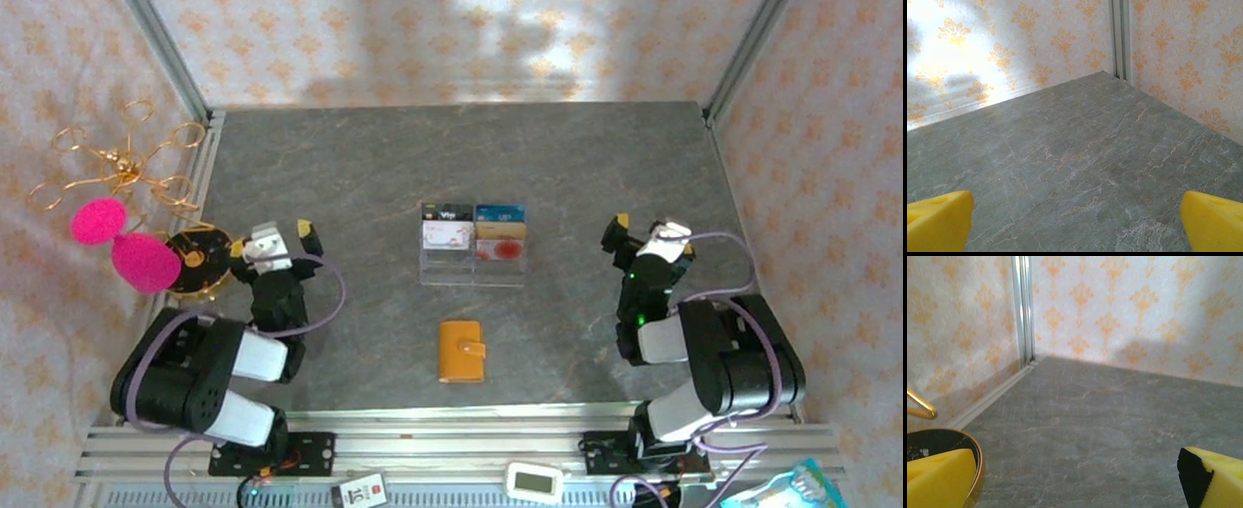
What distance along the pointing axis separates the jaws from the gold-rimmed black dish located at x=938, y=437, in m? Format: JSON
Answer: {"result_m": 0.131}
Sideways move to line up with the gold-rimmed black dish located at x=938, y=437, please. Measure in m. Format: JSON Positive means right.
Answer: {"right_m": -0.173}
